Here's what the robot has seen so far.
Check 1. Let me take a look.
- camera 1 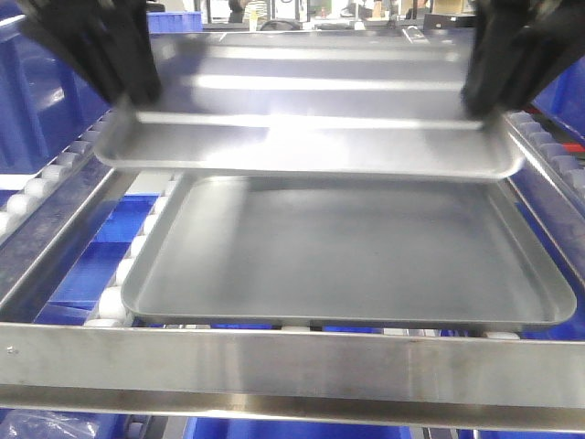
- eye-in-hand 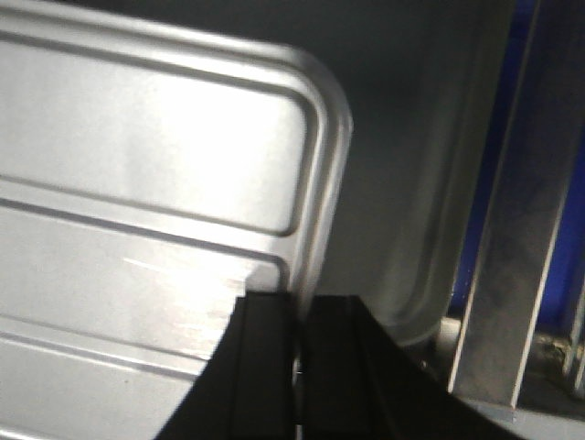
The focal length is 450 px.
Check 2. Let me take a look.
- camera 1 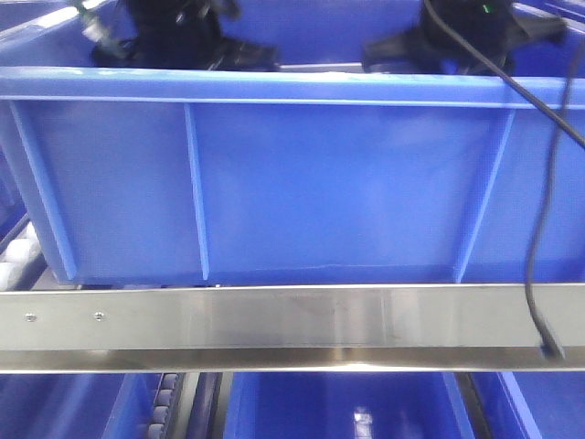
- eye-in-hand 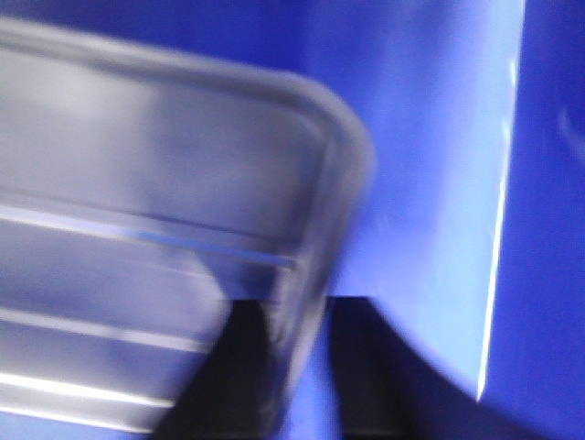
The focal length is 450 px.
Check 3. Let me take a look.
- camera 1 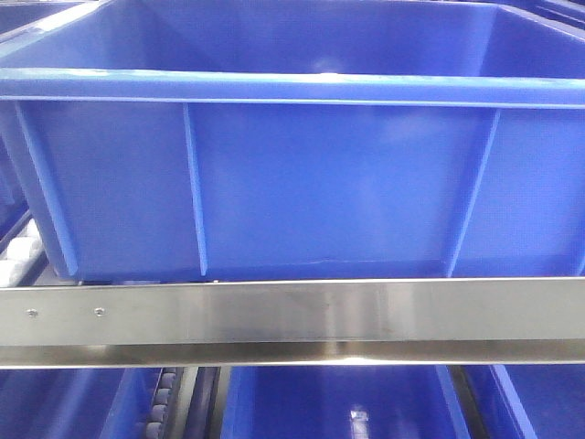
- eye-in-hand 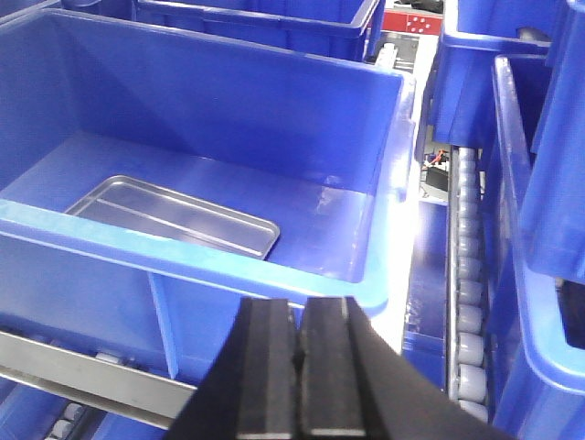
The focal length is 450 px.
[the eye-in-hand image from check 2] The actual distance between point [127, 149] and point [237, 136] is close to 3 cm.
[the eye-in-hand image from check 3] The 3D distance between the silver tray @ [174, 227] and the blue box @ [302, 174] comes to 18 cm.
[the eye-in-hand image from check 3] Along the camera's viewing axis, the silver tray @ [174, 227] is 53 cm out.
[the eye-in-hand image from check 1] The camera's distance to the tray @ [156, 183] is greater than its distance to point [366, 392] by 4 cm.
